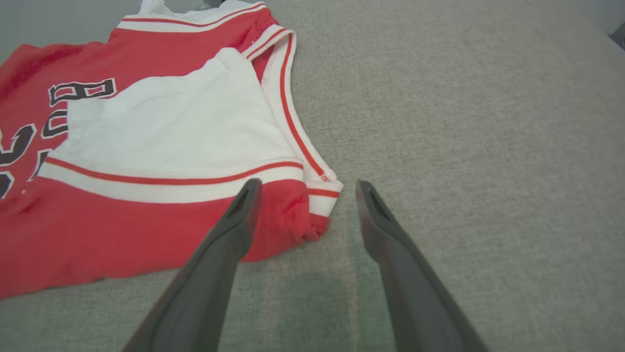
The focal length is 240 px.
Relative to the camera, point (102, 336) sits at a depth of 4.4 inches.
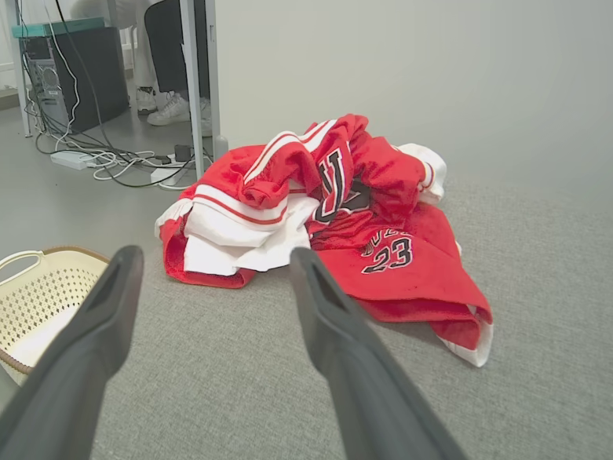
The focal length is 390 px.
Relative to the camera, point (479, 256) sits at a depth of 13.3 inches.
